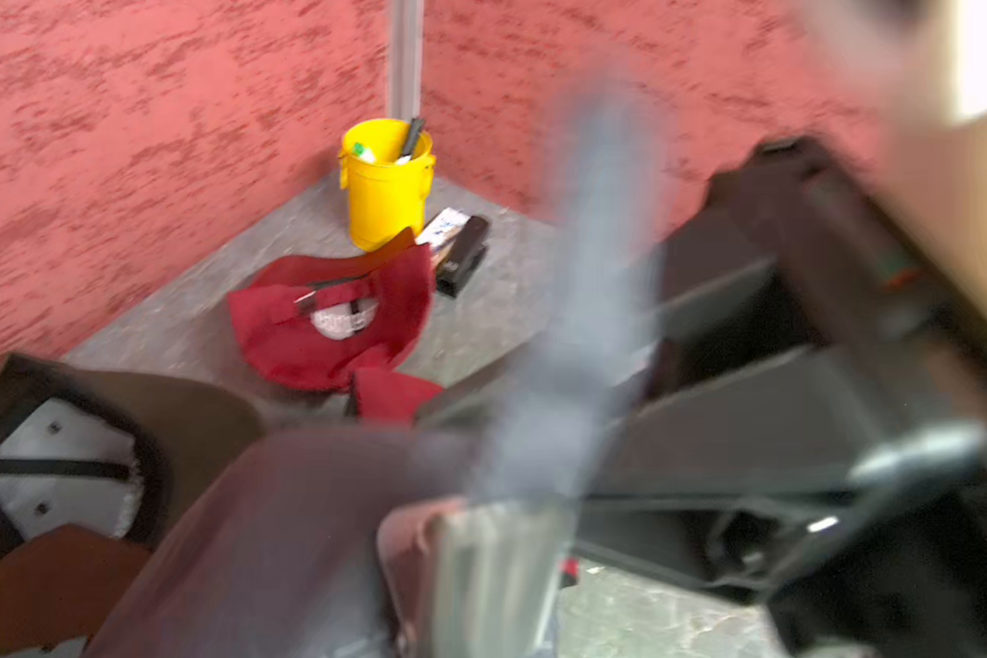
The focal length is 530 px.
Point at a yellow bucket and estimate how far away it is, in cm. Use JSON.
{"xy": [385, 194], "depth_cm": 59.3}
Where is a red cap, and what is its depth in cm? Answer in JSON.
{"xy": [266, 348], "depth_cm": 48.6}
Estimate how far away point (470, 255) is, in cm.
61.4
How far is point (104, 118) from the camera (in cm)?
45.2
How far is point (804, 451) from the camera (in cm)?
8.7
